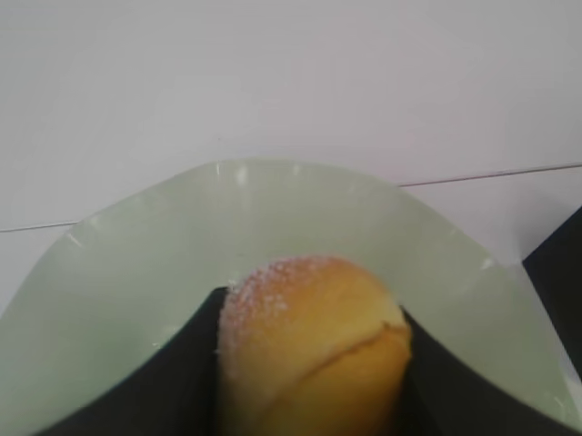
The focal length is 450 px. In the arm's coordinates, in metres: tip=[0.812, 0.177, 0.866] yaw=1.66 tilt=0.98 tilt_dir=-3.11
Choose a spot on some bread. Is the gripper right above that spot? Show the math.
Bread: at (277, 383)
Going straight down, the gripper lands at: (276, 403)
Gap right in the picture ~ -0.007 m
Gap up in the picture ~ -0.024 m (measured in the arm's xy plane; from this camera angle, the point appears above the landing spot)
Picture right, in the arm's axes = (cos(yaw), sin(yaw)) = (cos(1.66), sin(1.66)) = (-0.089, 0.996)
Picture up, in the arm's axes = (-sin(yaw), cos(yaw)) = (-0.996, -0.089)
Move = gap right * picture right + gap up * picture up = -0.007 * (-0.089, 0.996) + (-0.024) * (-0.996, -0.089) = (0.025, -0.005) m
Target = tip + move = (0.812, 0.177) + (0.025, -0.005) = (0.837, 0.172) m
Length of the move = sqrt(0.025**2 + (-0.005)**2) = 0.025 m
Lined up (within 0.02 m)? 0.025 >= 0.02, so no
